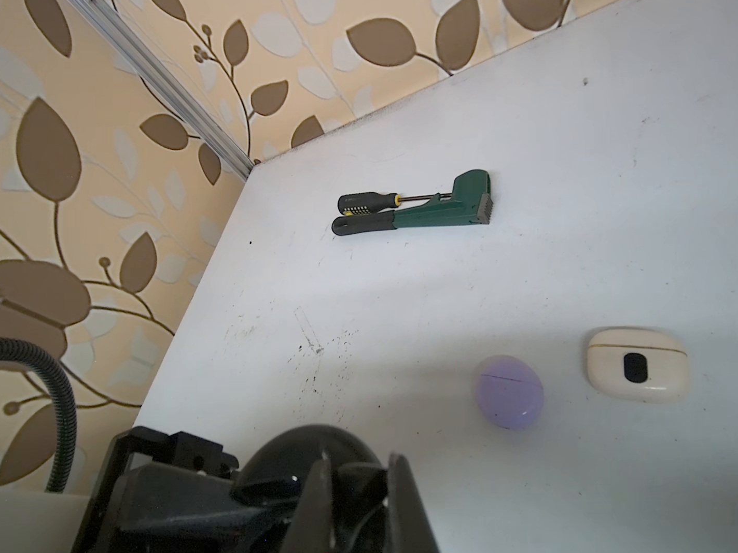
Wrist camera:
Do you think the closed white case at x=638, y=372 or the black earbud at x=360, y=487 is closer to the camera?
The black earbud.
Is the surface at x=445, y=0 more in the foreground than the surface at x=498, y=368?
Nope.
Length of the straight line joining the black earbud at x=360, y=487 and the surface at x=498, y=368?
9 inches.
Please tell me the depth of the closed lilac case at x=510, y=391 as seen from the camera.
11 inches.
Now determine: the surface at x=444, y=210 or the surface at x=479, y=473, which is farther from the camera?
The surface at x=444, y=210.
Has the surface at x=641, y=501 got more than 20 inches of space between it and the camera?
Nope.
Need depth of the surface at x=131, y=398 from the camera.
23 inches.
